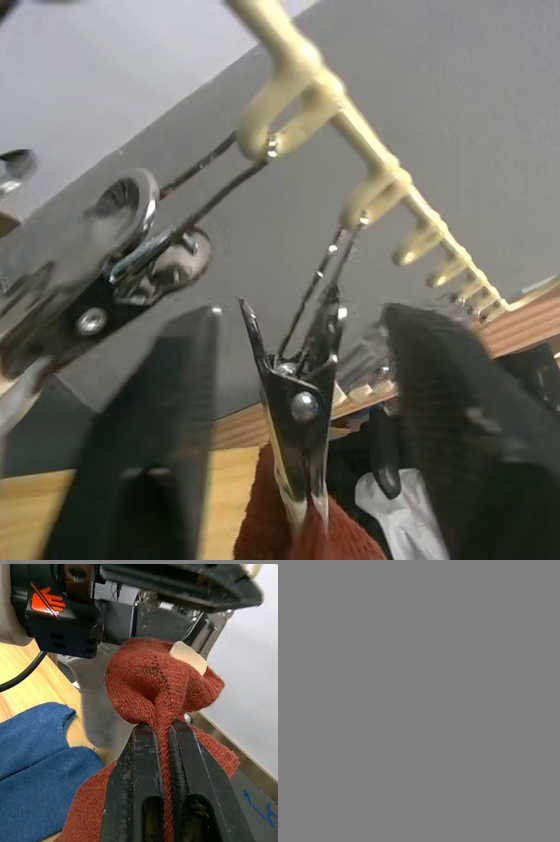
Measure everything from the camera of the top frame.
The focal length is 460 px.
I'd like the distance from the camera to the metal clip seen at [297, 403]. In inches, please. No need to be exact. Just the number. 5
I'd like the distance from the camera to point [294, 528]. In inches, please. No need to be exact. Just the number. 4
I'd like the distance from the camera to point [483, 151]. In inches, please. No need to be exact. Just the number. 27
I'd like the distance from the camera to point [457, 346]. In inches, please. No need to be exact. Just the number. 3
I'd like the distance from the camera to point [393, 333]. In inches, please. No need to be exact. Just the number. 4
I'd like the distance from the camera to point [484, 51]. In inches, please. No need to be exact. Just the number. 27
